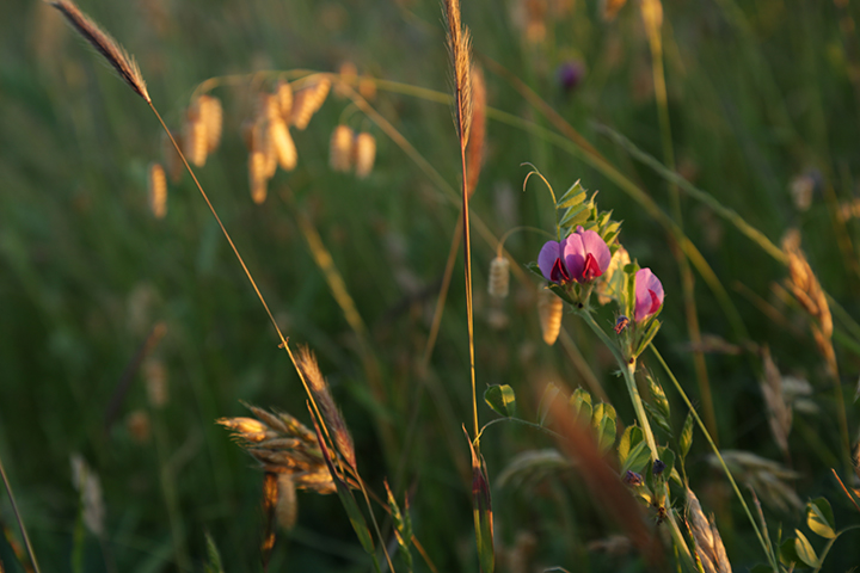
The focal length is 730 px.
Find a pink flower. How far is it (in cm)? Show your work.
Position in the image: (575, 258)
Opposite edges: (539, 266), (608, 250)
Span in the image = sqrt((608 - 539)**2 + (266 - 250)**2) = 71 px
True span ~ 1.8 cm
Depth = focal length * true span / span in the image = 730 * 1.8 / 71 = 18.5 cm
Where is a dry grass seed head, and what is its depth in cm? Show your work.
Position in the image: (477, 130)
Opposite edges: (471, 196), (480, 68)
Span in the image = sqrt((480 - 471)**2 + (196 - 68)**2) = 128 px
True span ~ 5.0 cm
Depth = focal length * true span / span in the image = 730 * 5.0 / 128 = 28.5 cm
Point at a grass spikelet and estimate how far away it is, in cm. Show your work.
Position in the image: (810, 297)
Opposite edges: (787, 232), (837, 377)
Span in the image = sqrt((837 - 787)**2 + (377 - 232)**2) = 153 px
True span ~ 5.1 cm
Depth = focal length * true span / span in the image = 730 * 5.1 / 153 = 24.3 cm
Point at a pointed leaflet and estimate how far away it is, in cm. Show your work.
Position in the image: (604, 426)
Opposite edges: (602, 402), (604, 453)
Span in the image = sqrt((604 - 602)**2 + (453 - 402)**2) = 51 px
True span ~ 1.3 cm
Depth = focal length * true span / span in the image = 730 * 1.3 / 51 = 18.6 cm
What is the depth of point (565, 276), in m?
0.18
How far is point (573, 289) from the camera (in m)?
0.18
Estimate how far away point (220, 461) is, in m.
0.40
